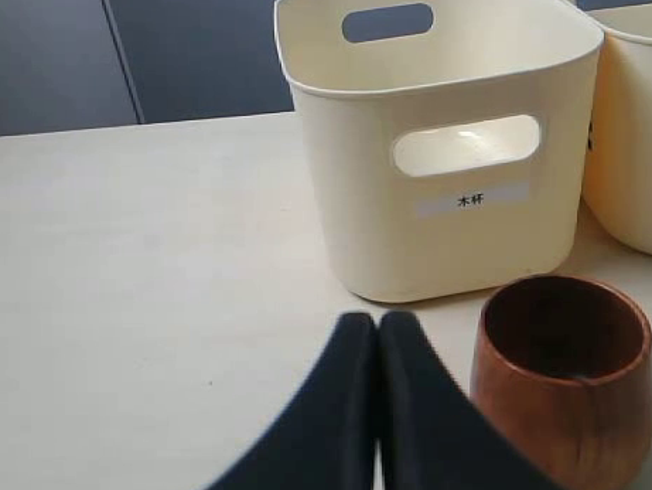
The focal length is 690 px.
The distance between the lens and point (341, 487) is 2.8 inches.
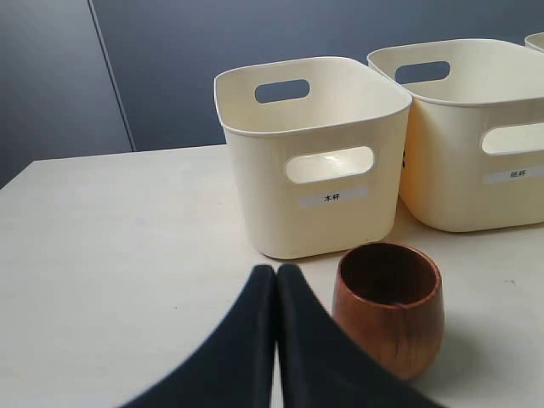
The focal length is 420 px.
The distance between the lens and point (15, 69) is 37.9 inches.
